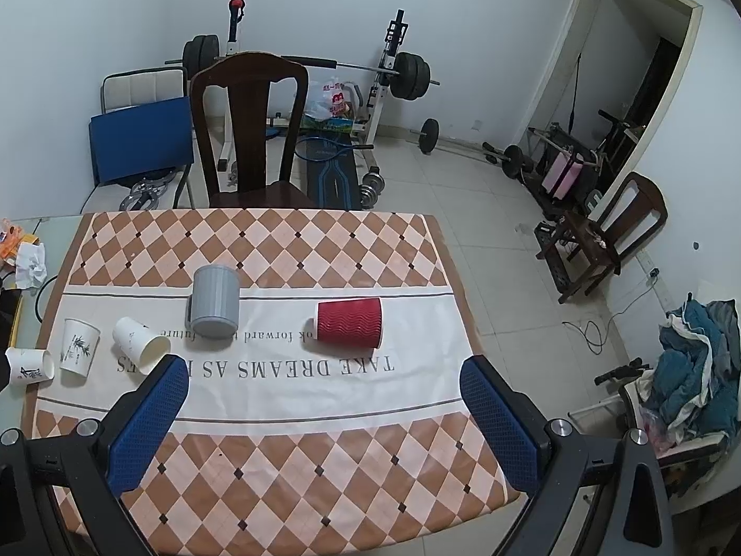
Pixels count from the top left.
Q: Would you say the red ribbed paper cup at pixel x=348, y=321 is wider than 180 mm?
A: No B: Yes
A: A: No
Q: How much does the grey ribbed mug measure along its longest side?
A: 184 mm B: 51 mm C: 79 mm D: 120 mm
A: D: 120 mm
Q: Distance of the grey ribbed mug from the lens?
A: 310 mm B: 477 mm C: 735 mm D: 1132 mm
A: B: 477 mm
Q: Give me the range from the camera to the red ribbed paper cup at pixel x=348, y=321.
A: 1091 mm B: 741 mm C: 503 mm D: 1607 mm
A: C: 503 mm
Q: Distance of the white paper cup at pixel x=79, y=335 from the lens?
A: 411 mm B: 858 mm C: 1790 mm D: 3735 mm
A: A: 411 mm
